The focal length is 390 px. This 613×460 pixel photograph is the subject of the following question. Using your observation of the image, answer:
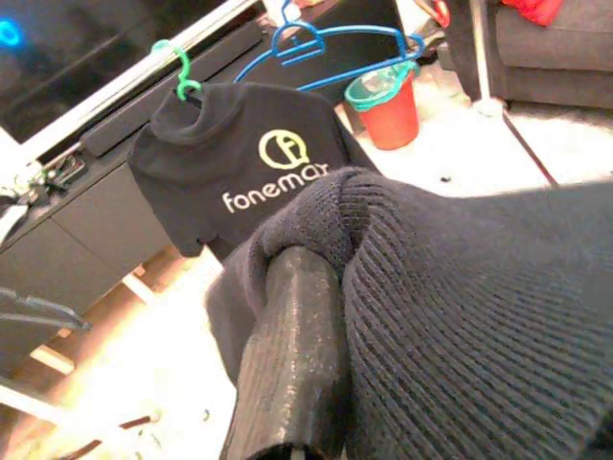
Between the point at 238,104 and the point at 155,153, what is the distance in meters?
0.160

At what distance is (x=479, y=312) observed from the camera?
0.068 metres

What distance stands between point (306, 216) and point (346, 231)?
0.010m

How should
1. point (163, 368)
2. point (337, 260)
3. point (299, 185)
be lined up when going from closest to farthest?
point (337, 260), point (299, 185), point (163, 368)

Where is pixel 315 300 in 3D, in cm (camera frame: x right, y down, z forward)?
(0.1, 1.4, 7.2)

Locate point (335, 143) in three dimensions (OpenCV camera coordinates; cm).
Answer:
(3.5, -11.6, 53.2)

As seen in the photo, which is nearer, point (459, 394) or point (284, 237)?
point (459, 394)

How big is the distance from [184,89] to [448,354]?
0.548 m

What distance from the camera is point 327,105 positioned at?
507 mm

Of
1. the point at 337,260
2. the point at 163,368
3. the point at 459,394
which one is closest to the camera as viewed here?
the point at 459,394

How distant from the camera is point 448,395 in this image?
0.061 m

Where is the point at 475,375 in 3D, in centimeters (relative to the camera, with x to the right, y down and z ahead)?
(2.7, 2.4, 6.2)

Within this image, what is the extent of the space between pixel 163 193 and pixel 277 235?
0.575 m

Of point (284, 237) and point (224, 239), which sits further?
point (224, 239)

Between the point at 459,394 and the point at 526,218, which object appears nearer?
the point at 459,394

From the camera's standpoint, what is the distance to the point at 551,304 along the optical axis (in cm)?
6.9

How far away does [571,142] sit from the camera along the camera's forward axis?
1.202 metres

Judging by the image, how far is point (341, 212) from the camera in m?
0.085

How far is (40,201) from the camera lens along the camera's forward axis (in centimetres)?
118.0

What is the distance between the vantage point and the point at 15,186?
4.309 feet

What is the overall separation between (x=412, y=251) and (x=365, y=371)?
0.024 metres

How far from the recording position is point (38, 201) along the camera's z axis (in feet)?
3.894

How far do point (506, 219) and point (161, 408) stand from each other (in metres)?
1.230
